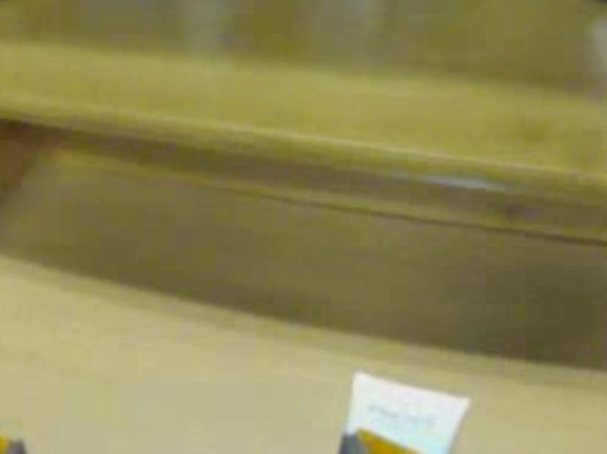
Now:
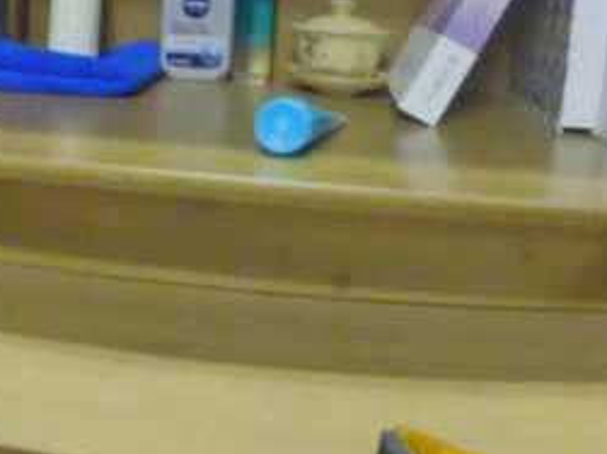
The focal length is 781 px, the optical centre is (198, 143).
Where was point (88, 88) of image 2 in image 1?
out of view
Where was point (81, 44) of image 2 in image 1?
out of view
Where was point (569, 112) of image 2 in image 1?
out of view
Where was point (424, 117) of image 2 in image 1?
out of view
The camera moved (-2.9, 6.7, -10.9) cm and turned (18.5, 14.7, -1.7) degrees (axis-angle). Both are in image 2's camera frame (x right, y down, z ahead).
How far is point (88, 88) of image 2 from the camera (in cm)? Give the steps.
In image 1: out of view, so can't triangulate
Depth ≈ 57.0 cm
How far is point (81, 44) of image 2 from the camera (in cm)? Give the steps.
In image 1: out of view, so can't triangulate
Depth ≈ 66.7 cm
